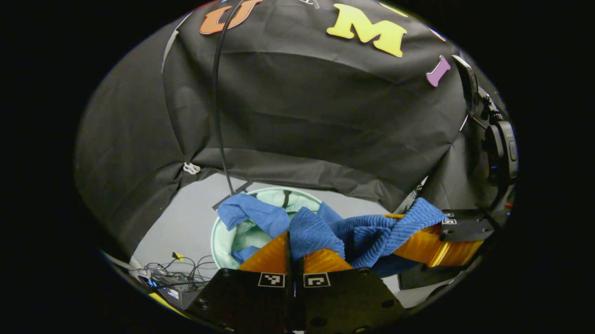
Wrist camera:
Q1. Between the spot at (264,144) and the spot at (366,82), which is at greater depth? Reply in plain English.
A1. Between the spot at (264,144) and the spot at (366,82), the one lying at greater depth is the spot at (264,144).

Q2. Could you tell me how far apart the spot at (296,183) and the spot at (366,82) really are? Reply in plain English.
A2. The distance of the spot at (296,183) from the spot at (366,82) is about 761 millimeters.

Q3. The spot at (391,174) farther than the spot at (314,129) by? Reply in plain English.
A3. The additional distance from the camera to the spot at (391,174), beyond the spot at (314,129), is 129 millimeters.

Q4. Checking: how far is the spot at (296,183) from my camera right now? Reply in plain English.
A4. The distance between the lens and the spot at (296,183) is 944 millimeters.

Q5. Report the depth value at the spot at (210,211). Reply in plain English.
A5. Relative to the camera, the spot at (210,211) sits at a depth of 693 millimeters.

